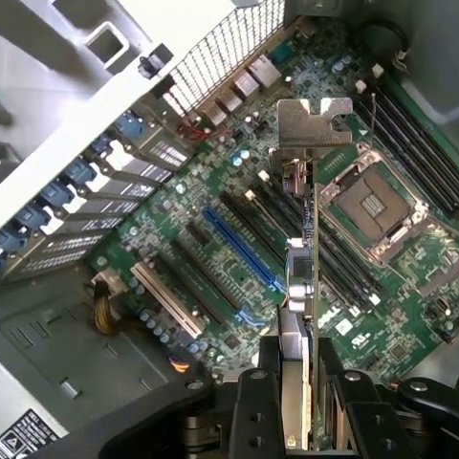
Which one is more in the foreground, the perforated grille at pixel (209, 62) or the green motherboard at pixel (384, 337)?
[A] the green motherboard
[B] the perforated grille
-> B
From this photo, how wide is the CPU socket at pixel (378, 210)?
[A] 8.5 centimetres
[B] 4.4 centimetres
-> A
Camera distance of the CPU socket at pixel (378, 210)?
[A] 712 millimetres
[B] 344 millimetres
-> B
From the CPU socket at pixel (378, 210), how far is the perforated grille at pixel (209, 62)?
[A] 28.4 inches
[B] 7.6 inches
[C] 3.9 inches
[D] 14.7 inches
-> B
